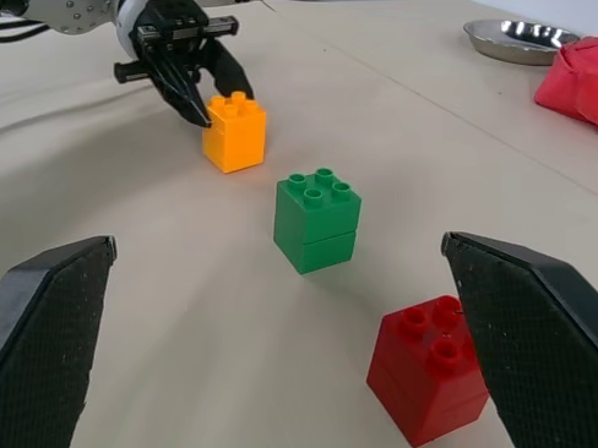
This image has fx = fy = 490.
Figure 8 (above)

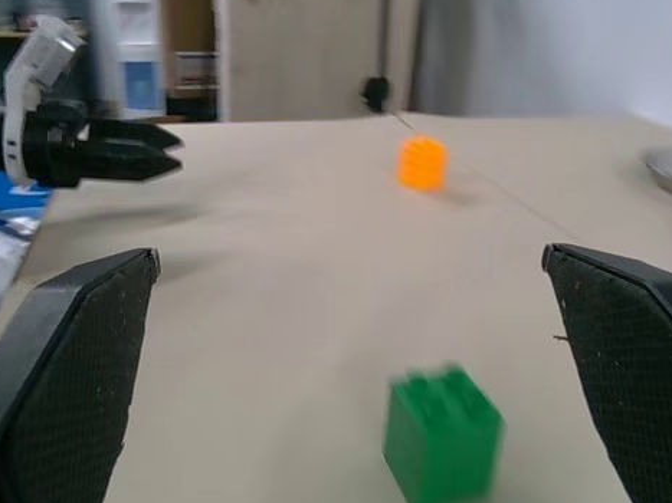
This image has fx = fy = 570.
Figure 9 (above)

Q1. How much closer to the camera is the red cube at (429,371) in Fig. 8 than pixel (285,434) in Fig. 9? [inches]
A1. 3.4 inches

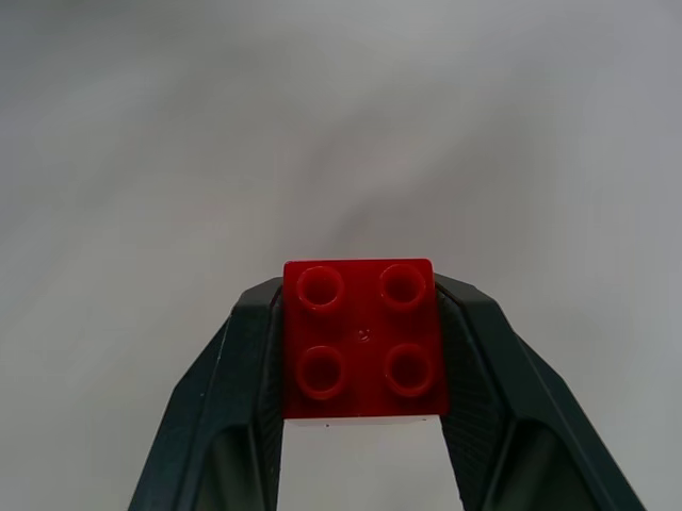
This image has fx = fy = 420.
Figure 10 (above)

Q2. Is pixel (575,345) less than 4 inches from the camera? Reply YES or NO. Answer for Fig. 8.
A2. YES

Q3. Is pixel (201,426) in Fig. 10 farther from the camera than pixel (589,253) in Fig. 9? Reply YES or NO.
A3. NO

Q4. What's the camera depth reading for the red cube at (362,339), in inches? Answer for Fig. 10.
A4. About 3.1 inches

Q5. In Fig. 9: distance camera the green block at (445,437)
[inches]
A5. About 8.1 inches

